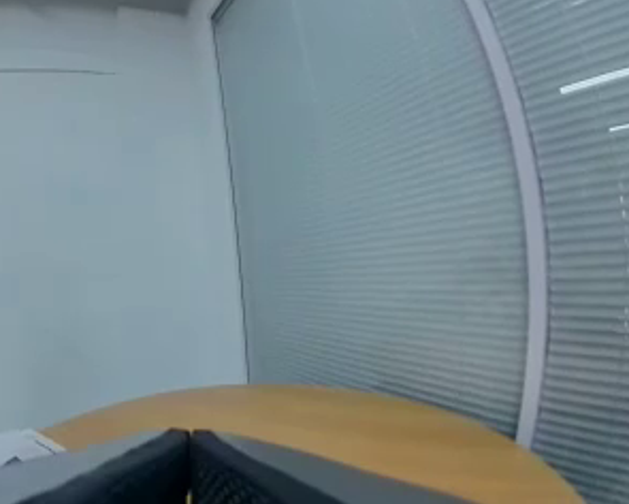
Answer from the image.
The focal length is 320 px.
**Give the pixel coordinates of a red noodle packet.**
Not in this picture

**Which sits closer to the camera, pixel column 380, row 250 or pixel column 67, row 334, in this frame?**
Pixel column 380, row 250

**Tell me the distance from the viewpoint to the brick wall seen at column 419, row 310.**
Not in view

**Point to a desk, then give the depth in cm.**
column 423, row 445, 56.1 cm

